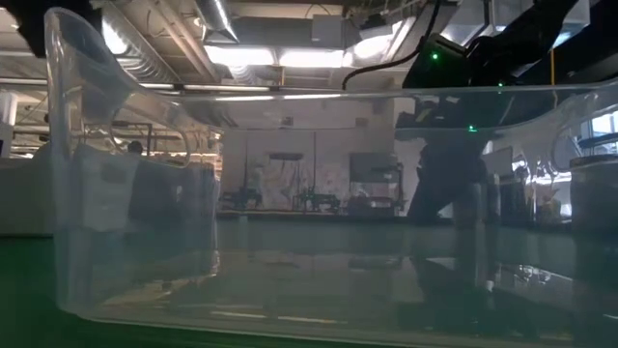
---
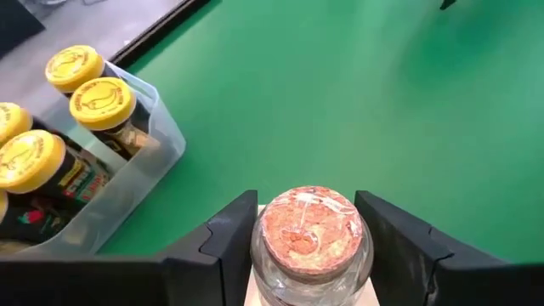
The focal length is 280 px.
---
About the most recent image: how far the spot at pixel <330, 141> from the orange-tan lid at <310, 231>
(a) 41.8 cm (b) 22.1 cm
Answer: b
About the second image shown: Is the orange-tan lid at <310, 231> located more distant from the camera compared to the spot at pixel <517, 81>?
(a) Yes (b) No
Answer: b
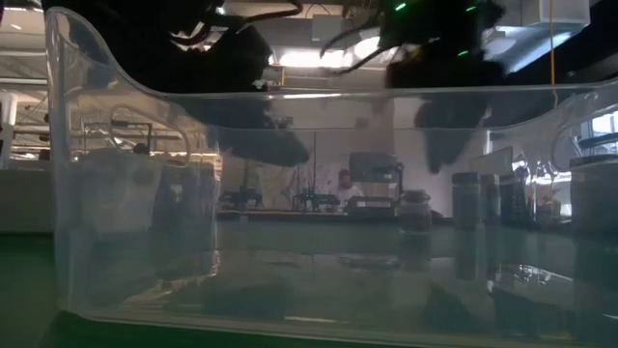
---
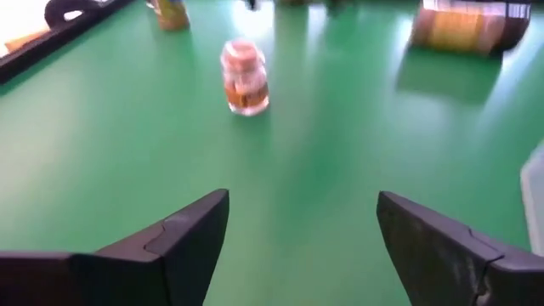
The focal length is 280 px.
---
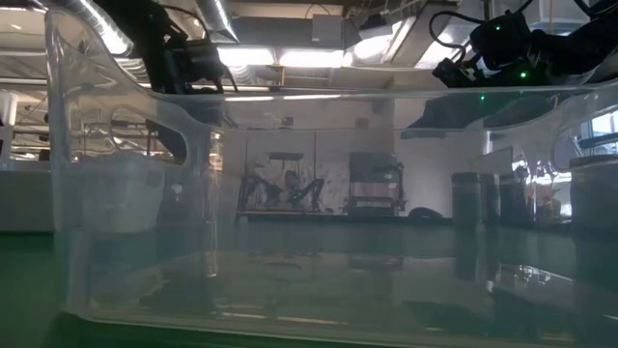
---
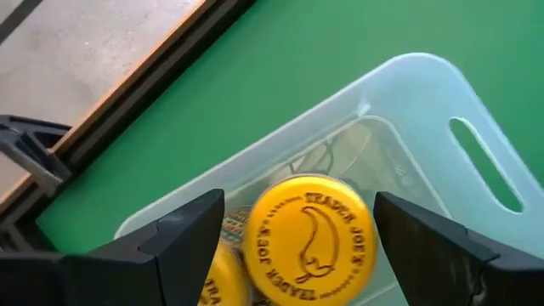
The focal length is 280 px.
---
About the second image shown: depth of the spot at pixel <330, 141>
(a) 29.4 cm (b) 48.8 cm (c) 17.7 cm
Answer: a
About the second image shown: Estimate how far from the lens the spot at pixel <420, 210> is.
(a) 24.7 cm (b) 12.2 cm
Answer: a
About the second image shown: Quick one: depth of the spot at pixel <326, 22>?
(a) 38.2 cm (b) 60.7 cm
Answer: a
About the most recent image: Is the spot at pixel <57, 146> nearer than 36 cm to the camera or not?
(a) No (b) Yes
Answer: b
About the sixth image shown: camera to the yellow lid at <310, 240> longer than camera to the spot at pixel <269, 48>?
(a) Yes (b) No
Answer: b
